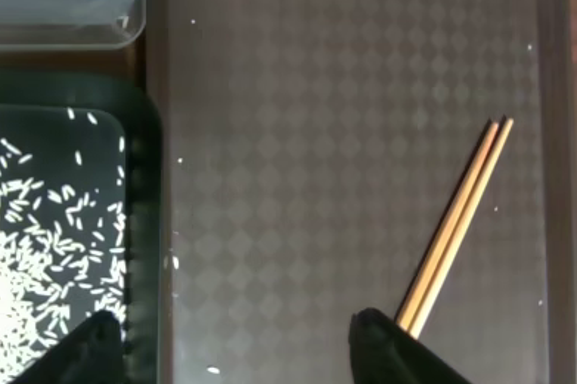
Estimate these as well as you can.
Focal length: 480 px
Which direction, up or down in its own view, must the hand go to point right at the tray @ 357,28? Up.
Does the tray @ 357,28 appear on the right-hand side relative to the gripper? Yes.
How much approach distance remains between the fingertips and the tray @ 357,28? Answer in mm. No need to be exact. 229mm.
